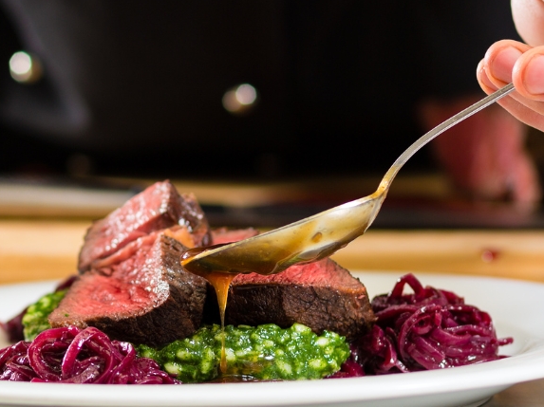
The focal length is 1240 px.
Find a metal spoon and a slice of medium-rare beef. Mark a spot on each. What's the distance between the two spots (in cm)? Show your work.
Metal spoon: at (319, 225), depth: about 40.5 cm
Slice of medium-rare beef: at (294, 295), depth: about 43.0 cm
Difference across the image: about 2.5 cm
Depth difference = 43.0 - 40.5 = 2.5 cm
Straight-line distance = sqrt(difference across the image^2 + depth difference^2) = sqrt(2.5^2 + 2.5^2) = 3.5 cm
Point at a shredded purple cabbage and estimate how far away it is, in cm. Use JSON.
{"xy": [71, 359], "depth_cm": 41.3}
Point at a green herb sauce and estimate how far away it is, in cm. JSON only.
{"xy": [253, 353], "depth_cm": 42.0}
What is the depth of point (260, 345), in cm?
42.2
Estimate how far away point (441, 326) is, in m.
0.440
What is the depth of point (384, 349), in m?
0.443
